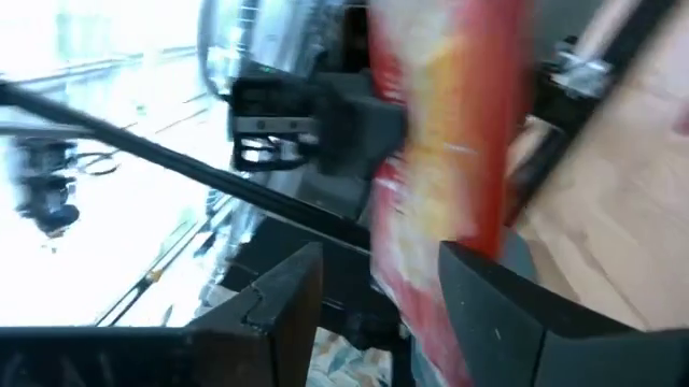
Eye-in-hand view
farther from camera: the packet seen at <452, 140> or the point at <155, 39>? The point at <155, 39>.
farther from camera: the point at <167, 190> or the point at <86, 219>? The point at <167, 190>.
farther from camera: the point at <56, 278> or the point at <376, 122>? The point at <56, 278>.
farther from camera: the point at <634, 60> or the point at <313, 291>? The point at <634, 60>.
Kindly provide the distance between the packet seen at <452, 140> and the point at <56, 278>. About 11.0 ft.
